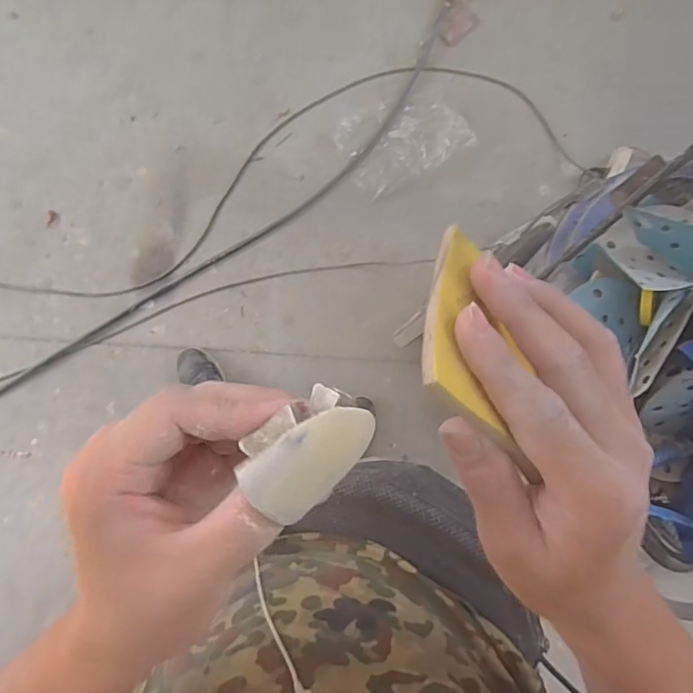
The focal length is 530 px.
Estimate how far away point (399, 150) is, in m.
1.310
